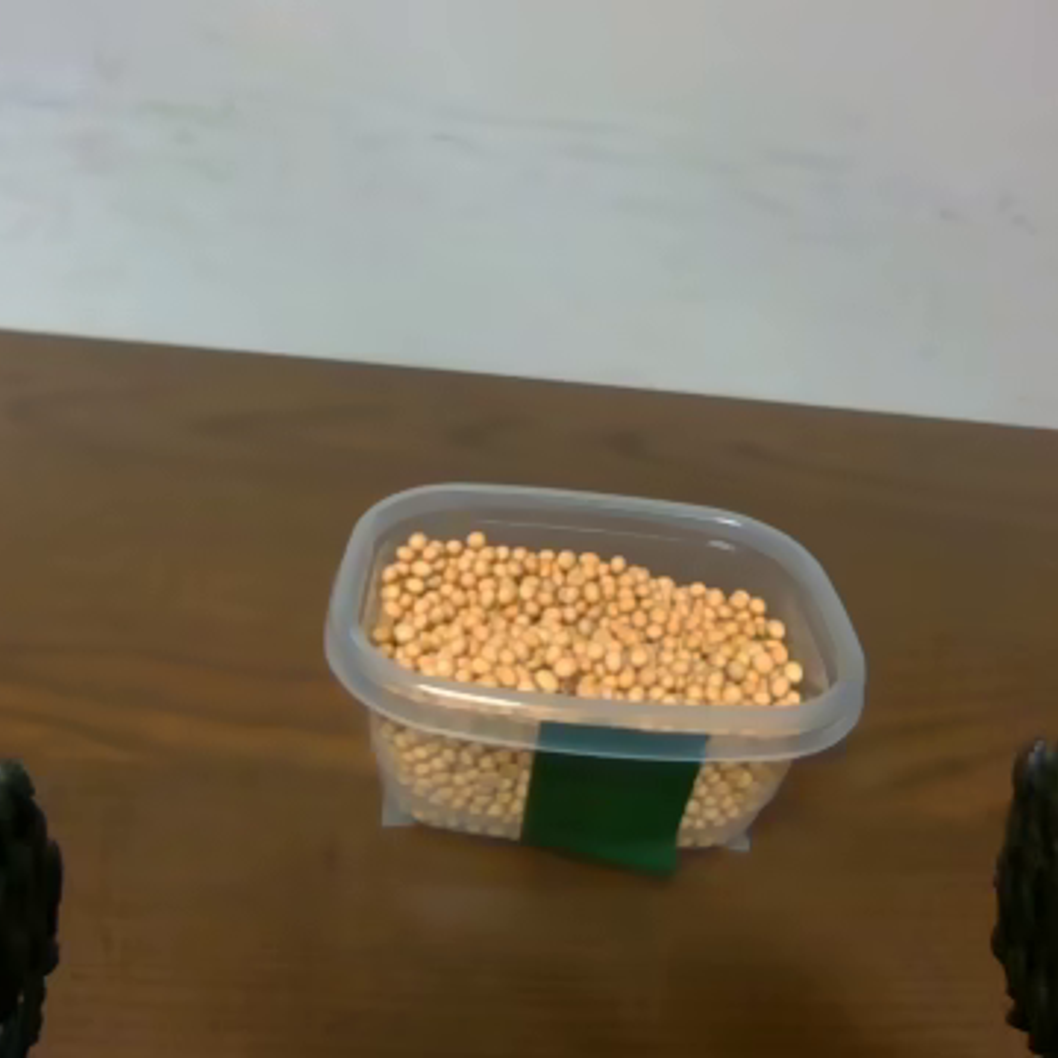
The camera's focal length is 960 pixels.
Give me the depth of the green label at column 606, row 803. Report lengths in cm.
27.7 centimeters

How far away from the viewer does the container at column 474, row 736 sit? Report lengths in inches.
10.1 inches

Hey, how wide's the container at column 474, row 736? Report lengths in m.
0.152 meters

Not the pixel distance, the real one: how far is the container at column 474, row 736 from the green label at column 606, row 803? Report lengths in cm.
5.0 centimeters

